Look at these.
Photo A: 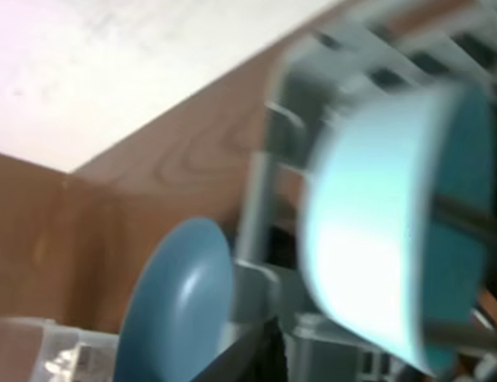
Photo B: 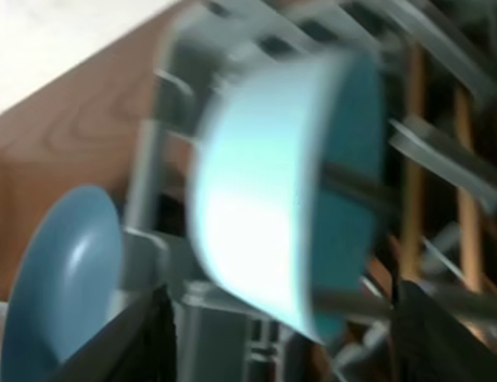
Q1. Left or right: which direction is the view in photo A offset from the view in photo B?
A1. left

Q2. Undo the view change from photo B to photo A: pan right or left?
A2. right

